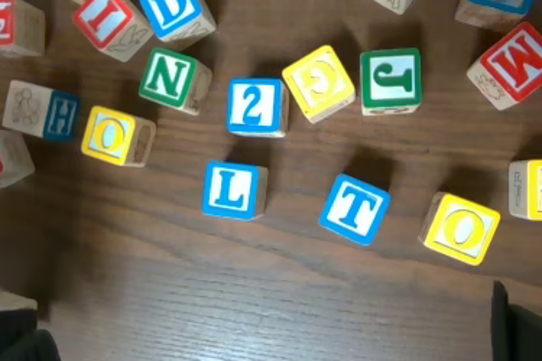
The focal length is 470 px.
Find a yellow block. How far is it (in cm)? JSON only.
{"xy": [464, 224], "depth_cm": 23.8}
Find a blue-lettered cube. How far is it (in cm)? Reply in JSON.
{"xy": [359, 201], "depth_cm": 24.9}
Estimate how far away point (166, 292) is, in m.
0.304
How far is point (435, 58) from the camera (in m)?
0.269
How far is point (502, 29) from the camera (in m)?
0.256
